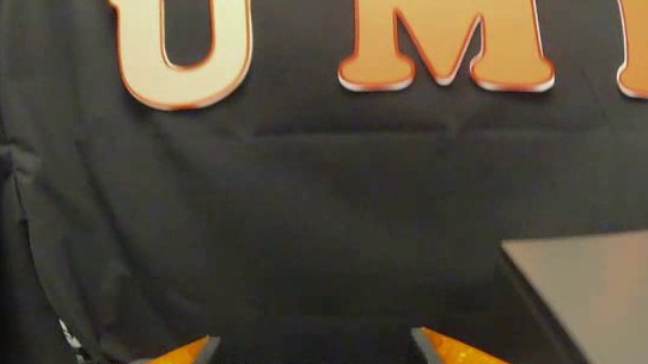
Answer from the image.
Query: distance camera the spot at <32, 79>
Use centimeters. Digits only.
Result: 63.0
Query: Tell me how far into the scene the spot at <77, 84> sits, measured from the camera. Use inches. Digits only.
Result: 26.7
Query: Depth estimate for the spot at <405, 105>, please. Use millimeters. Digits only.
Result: 600
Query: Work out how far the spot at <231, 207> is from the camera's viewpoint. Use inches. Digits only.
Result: 26.8
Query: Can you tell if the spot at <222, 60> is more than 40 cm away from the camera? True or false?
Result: True.
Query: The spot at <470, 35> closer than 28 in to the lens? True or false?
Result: True.
